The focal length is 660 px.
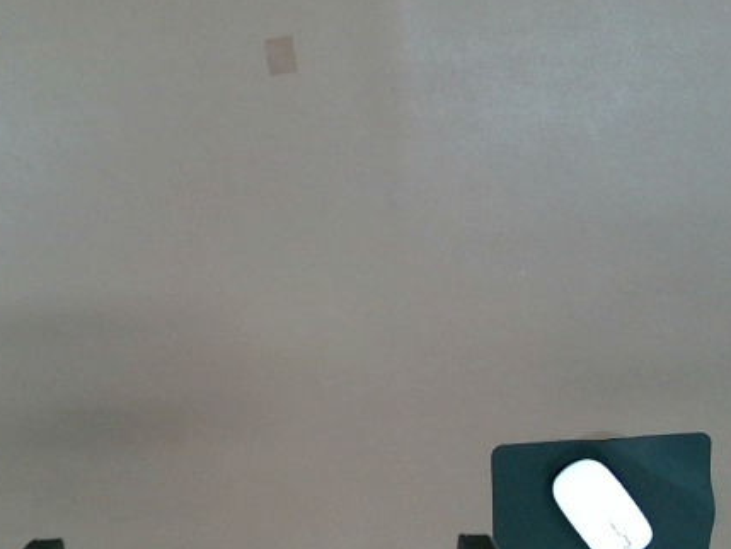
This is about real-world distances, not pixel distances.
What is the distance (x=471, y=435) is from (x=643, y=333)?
17.8 cm

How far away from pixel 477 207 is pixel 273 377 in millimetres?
233

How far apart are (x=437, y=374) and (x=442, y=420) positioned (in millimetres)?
44

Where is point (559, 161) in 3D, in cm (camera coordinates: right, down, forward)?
(16.4, -9.6, 58.2)

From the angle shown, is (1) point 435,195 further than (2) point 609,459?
No

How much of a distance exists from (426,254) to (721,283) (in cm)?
26.3

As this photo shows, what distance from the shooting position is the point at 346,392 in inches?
23.37

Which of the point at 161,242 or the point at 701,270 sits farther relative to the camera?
the point at 701,270

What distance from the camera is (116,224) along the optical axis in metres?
0.555

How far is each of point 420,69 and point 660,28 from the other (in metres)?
0.201

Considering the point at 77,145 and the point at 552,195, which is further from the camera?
the point at 552,195

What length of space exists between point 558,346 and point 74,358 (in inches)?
17.05

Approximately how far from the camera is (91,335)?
22.28 inches

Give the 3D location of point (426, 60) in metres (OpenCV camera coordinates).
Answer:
(0.050, -0.177, 0.560)

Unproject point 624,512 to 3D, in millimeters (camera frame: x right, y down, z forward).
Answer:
(235, 217, 613)

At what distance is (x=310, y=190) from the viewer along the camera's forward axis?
1.857 ft

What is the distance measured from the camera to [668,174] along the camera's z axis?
59.1 cm

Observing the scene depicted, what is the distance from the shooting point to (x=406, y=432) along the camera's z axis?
60.4 cm

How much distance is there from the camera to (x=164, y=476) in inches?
23.20

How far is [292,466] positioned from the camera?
1.964 ft

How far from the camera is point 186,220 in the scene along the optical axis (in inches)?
22.05
